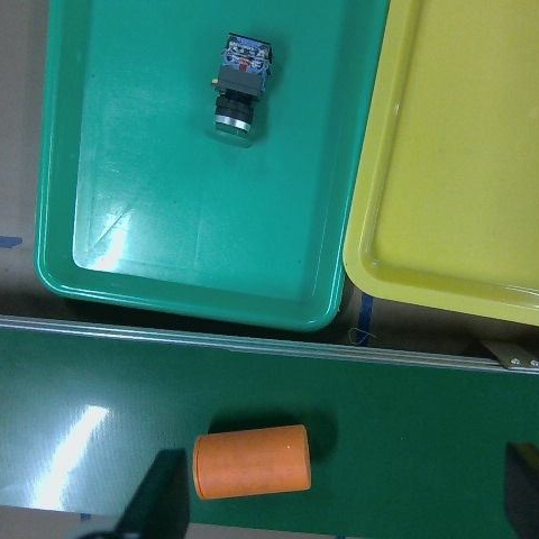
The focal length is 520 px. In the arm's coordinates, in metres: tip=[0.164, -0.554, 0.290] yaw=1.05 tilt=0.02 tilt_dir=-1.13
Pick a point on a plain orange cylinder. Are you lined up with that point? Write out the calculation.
Plain orange cylinder: pixel (263, 460)
Going straight down, the gripper lands at: (326, 300)
Offset right in the picture ≈ -0.048 m
Offset up in the picture ≈ -0.101 m
Picture right, in the arm's axes = (cos(yaw), sin(yaw)) = (cos(1.05), sin(1.05)) = (0.498, 0.867)
Picture up, in the arm's axes = (-sin(yaw), cos(yaw)) = (-0.867, 0.498)
Move = offset right · picture right + offset up · picture up = -0.048 · (0.498, 0.867) + (-0.101) · (-0.867, 0.498) = (0.064, -0.092) m
Goal = tip + move = (0.164, -0.554) + (0.064, -0.092) = (0.228, -0.646) m
Distance to move = √(0.064² + (-0.092)²) = 0.112 m
Lined up (within 0.02 m)? 0.112 ≥ 0.02, so no
